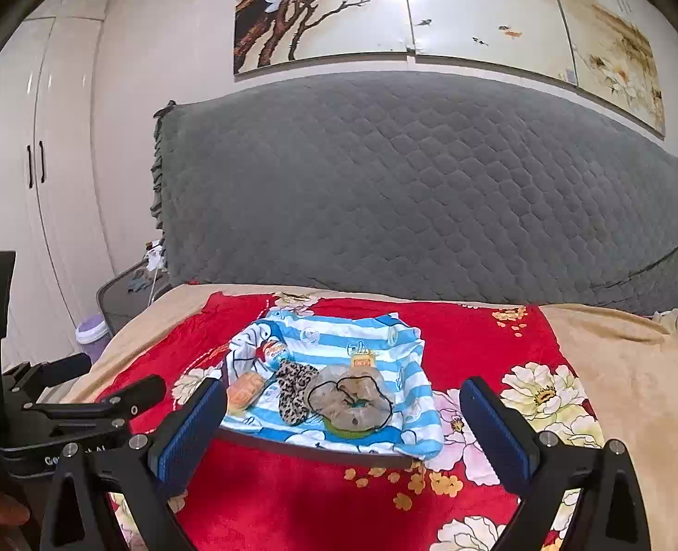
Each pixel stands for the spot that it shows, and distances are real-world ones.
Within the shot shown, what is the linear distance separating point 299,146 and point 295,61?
36.7 centimetres

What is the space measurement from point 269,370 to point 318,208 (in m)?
0.406

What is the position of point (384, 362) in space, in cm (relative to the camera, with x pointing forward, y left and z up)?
(41.7, -6.9, -13.3)

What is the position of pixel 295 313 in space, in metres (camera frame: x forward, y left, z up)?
(0.587, 0.092, -0.079)

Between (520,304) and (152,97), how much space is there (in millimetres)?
1603

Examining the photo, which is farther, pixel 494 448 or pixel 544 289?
pixel 544 289

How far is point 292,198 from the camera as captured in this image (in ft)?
2.241

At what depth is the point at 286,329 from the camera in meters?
0.501

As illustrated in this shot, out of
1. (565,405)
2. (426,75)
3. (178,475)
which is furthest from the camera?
(426,75)

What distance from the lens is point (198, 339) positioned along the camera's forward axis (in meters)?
0.535

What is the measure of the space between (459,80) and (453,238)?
1.357 feet

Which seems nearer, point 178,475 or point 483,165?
point 178,475

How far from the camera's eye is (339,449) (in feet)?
0.922

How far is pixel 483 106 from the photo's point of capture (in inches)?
20.47

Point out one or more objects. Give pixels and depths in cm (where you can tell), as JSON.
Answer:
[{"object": "small yellow packet", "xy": [363, 358], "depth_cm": 43.9}, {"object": "blue-and-white striped cloth", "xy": [329, 340], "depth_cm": 47.4}, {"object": "leopard-print scrunchie", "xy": [292, 390], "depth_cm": 37.5}, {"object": "black cord", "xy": [315, 385]}, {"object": "round blue snack pack", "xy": [274, 350], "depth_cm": 44.5}, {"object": "orange wrapped snack", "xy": [244, 390], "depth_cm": 37.5}]

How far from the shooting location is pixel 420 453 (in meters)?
0.248

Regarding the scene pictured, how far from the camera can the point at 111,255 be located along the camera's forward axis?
1.299 meters

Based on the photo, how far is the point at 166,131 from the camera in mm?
690
